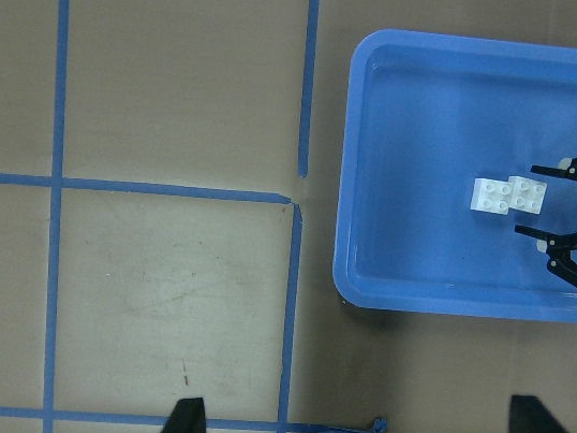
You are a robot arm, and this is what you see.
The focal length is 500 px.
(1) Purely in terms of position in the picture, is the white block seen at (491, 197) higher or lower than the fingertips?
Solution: The white block seen at (491, 197) is higher in the picture.
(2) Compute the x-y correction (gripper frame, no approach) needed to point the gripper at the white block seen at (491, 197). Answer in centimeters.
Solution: Shift 15 centimeters to the right and 5 centimeters up.
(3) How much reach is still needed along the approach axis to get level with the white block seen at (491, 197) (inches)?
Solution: Roughly 14 inches.
